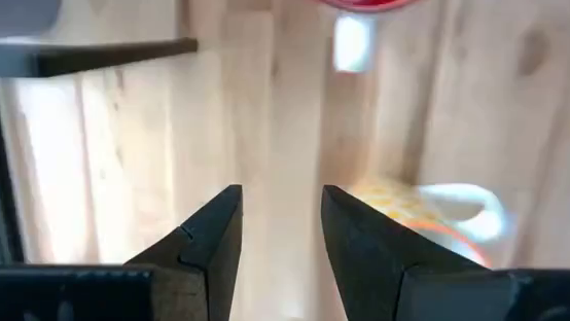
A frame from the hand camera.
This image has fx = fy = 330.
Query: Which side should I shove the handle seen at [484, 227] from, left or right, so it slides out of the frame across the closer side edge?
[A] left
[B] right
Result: A
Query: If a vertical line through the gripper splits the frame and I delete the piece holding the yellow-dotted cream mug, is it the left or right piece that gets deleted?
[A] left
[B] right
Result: B
